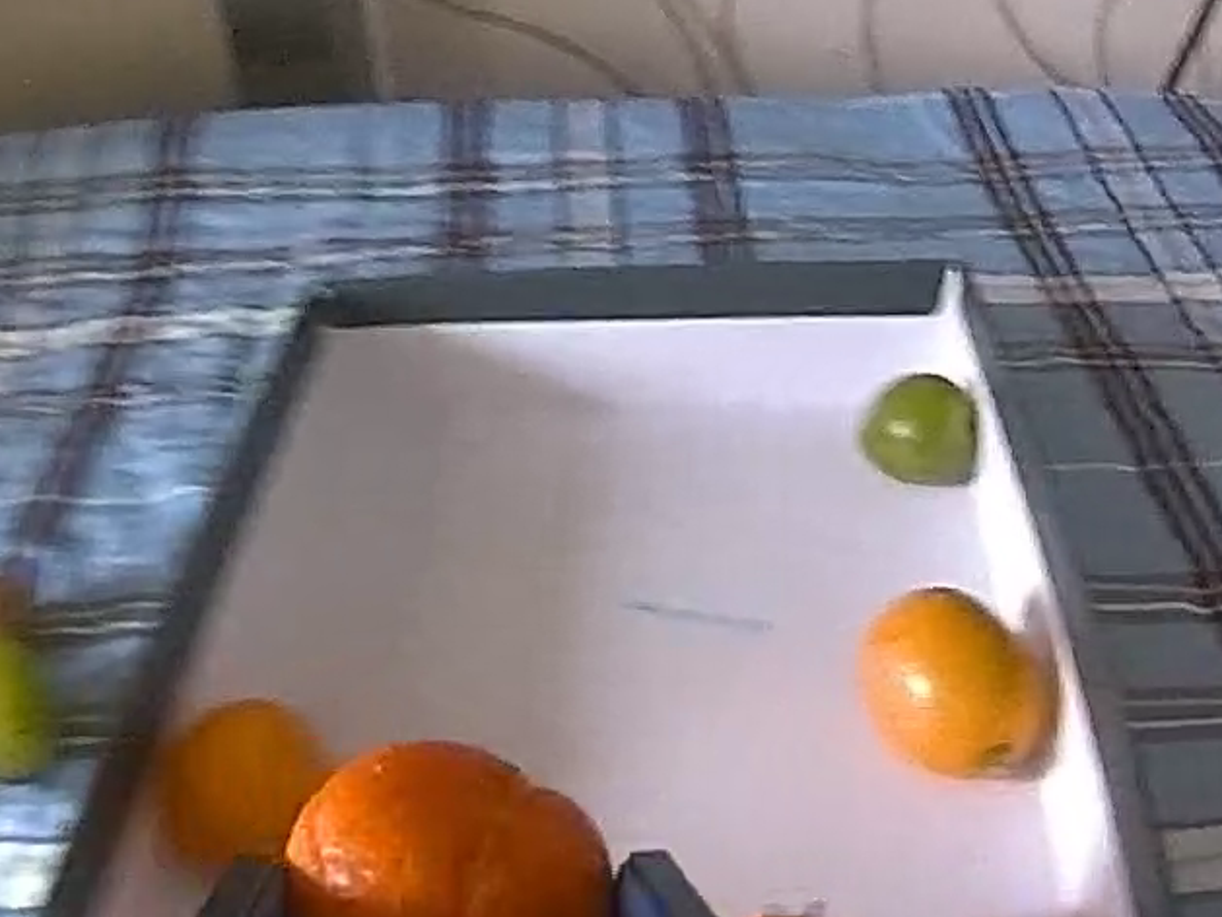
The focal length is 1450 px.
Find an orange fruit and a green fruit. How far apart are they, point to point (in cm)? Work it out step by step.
Orange fruit: at (950, 677), depth ~ 25.1 cm
Green fruit: at (925, 424), depth ~ 32.7 cm
Gap across the image ~ 5.6 cm
Depth gap = 32.7 - 25.1 = 7.6 cm
Distance = sqrt(gap across the image**2 + depth gap**2) = sqrt(5.6**2 + 7.6**2) = 9.4 cm
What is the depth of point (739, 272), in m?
0.358
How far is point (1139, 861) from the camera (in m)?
0.204
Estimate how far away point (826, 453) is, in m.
0.349
